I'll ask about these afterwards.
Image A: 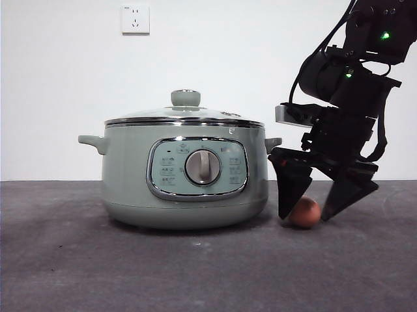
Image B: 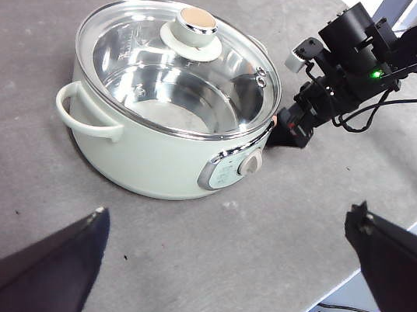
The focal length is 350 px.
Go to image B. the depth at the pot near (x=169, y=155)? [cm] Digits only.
35.8
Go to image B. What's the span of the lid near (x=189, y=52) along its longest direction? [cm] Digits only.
23.7
